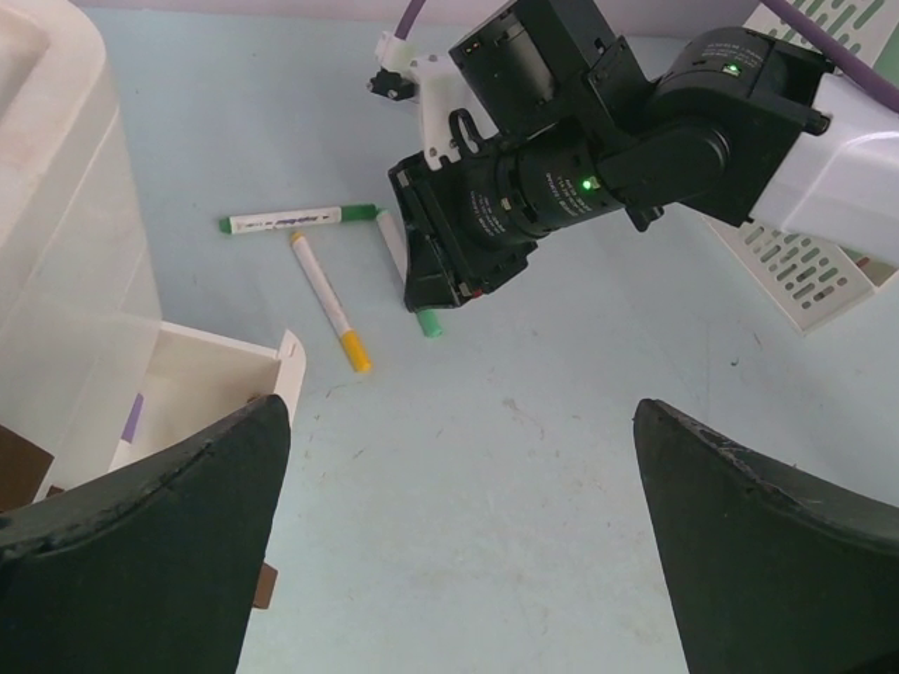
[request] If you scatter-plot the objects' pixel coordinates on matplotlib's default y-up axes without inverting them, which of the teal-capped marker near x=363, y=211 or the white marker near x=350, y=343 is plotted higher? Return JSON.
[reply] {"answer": "the white marker"}
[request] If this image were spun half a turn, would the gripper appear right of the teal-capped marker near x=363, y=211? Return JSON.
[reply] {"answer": "no"}
